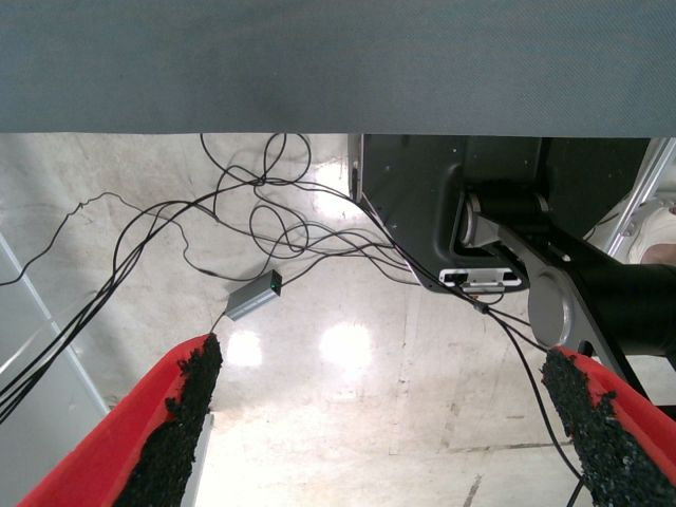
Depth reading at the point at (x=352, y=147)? Looks like 1.046 meters.
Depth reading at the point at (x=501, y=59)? Looks like 0.196 meters.
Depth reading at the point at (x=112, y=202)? Looks like 1.247 meters.
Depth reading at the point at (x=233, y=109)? Looks like 0.203 meters.
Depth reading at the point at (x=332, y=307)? Looks like 1.580 meters.
